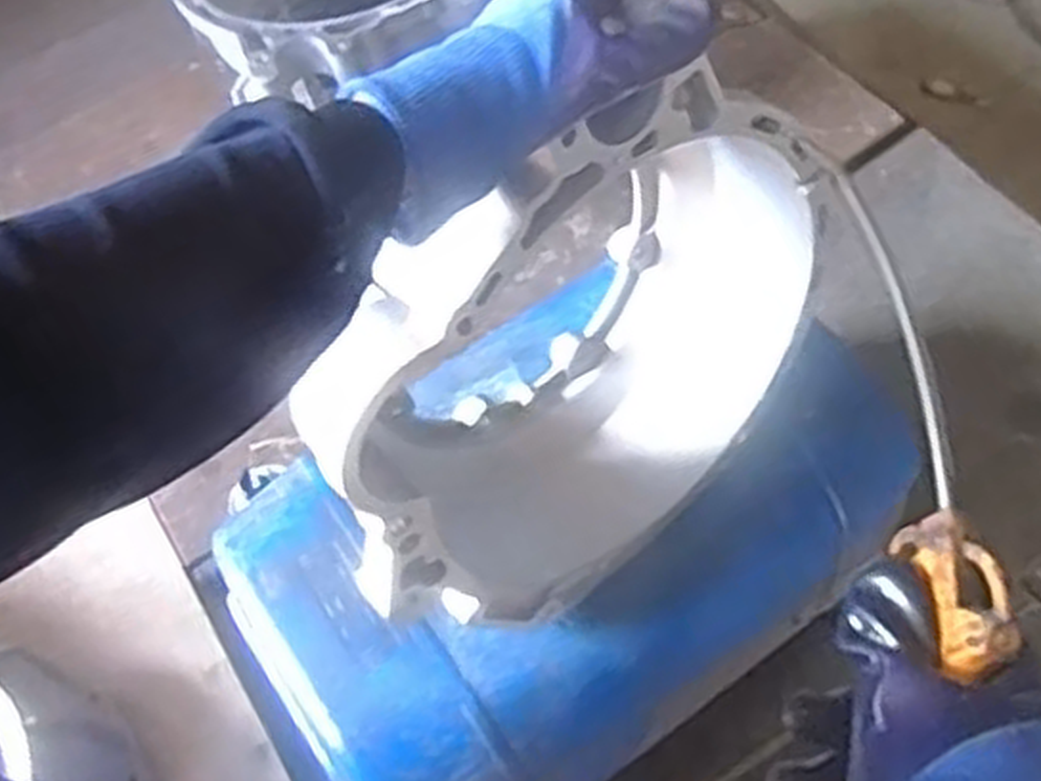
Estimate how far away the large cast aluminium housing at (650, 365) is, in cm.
67.0
